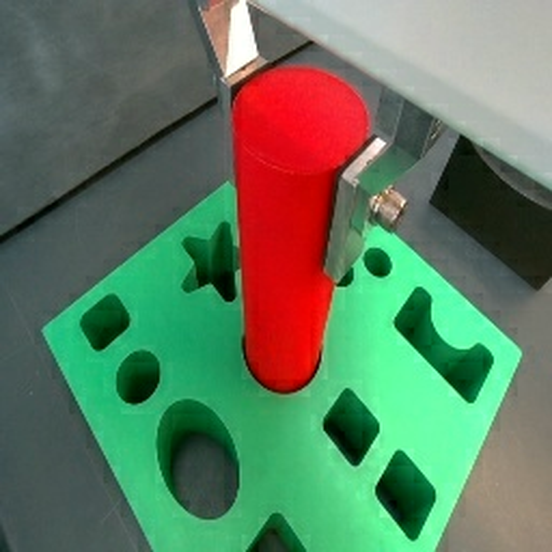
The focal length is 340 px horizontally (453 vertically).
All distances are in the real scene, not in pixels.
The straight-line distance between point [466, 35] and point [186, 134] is 14.3 inches.
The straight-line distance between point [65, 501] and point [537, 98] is 10.7 inches.
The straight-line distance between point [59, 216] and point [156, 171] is 3.9 inches.
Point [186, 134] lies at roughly 15.2 inches from the camera.
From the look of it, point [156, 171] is 14.1 inches from the camera.
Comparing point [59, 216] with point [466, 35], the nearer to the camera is point [466, 35].
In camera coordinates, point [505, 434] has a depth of 10.1 inches.
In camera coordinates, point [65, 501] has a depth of 8.5 inches.
